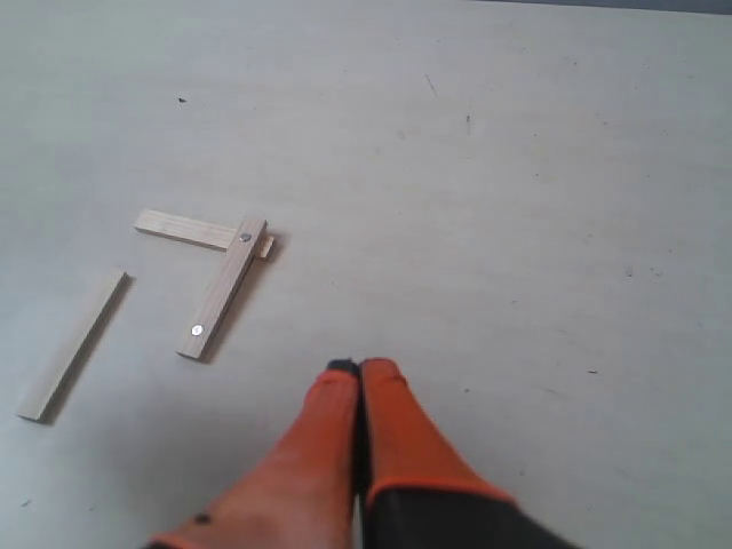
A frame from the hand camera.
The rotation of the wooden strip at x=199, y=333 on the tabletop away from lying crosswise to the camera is 71 degrees.
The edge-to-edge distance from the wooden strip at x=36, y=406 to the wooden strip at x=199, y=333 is 2.5 inches.
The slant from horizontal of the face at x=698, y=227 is 0 degrees.
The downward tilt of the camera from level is 56 degrees.
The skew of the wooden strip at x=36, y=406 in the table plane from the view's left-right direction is 74 degrees.
